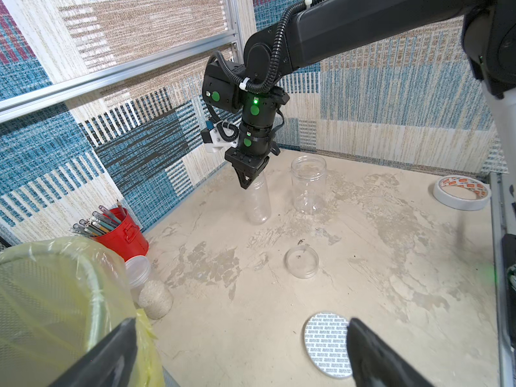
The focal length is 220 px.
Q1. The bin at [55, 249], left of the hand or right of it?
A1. Left.

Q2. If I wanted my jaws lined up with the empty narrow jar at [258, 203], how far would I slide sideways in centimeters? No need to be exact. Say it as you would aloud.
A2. Three centimetres right.

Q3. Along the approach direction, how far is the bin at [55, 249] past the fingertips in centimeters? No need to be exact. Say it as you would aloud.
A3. Ten centimetres.

